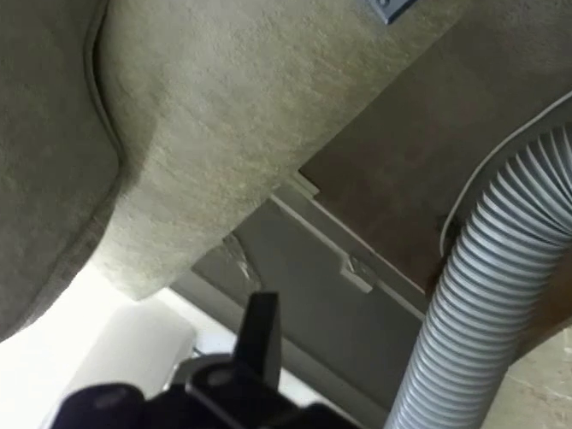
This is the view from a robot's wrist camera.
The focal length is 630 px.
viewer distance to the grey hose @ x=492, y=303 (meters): 0.780
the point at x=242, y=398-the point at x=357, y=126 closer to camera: point at x=242, y=398
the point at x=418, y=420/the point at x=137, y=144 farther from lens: point at x=418, y=420
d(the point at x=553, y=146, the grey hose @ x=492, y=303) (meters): 0.213
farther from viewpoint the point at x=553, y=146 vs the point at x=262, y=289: point at x=262, y=289
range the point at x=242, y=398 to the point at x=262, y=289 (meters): 1.105
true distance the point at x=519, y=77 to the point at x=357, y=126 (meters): 0.337
